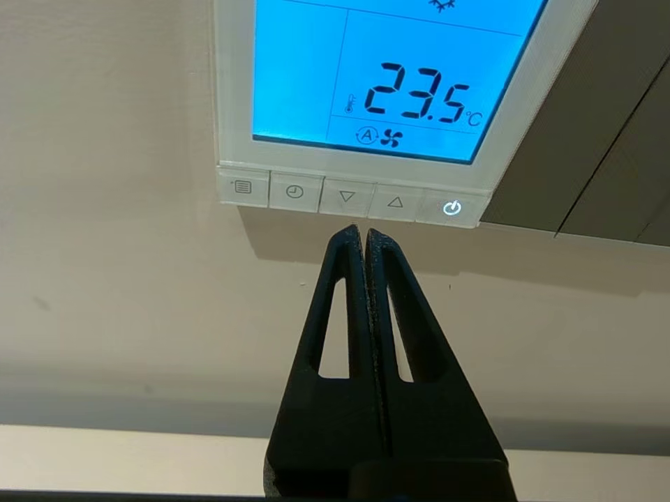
How far does the camera sit from the lit power button at pixel column 451, row 208? [cm]
Answer:
Maybe 14.9 centimeters.
Which is at a greater distance from the camera, the up-arrow button at pixel column 395, row 203 or the blue screen at pixel column 391, row 70?
Answer:
The up-arrow button.
Is the air conditioner control panel at pixel column 367, row 104 out past 20 centimeters from the camera? True or false?
Answer:
false
Give me the depth of the clock button at pixel column 295, row 192. [cm]
Answer:
Somewhere near 14.4 centimeters.
Which has the larger depth value, the spot at pixel column 361, row 94 or the down-arrow button at pixel column 346, row 197?
Answer:
Looks like the down-arrow button at pixel column 346, row 197.
how far behind the menu button at pixel column 241, row 187, depth-wise, is the spot at pixel column 196, row 248? [cm]
Answer:
About 4.5 centimeters further away.
